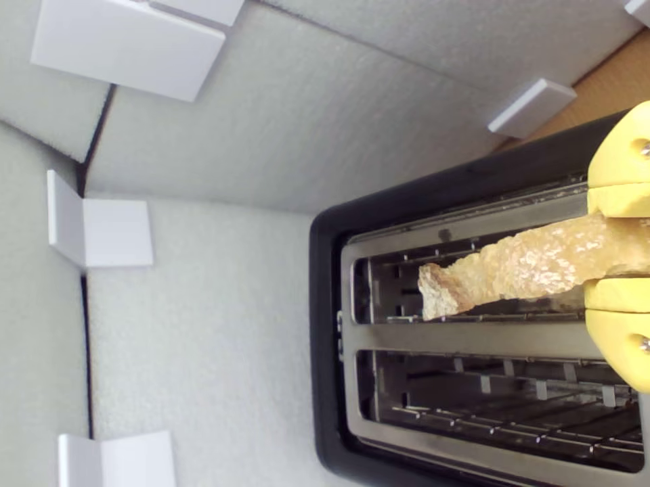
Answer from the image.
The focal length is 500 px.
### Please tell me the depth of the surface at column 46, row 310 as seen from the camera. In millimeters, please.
407mm.

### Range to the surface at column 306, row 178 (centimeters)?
60.9cm.

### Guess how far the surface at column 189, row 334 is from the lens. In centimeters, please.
50.8cm.

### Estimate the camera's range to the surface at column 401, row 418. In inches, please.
16.4in.

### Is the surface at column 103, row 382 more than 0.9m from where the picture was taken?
Nope.

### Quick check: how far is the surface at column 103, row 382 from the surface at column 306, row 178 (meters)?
0.314m.

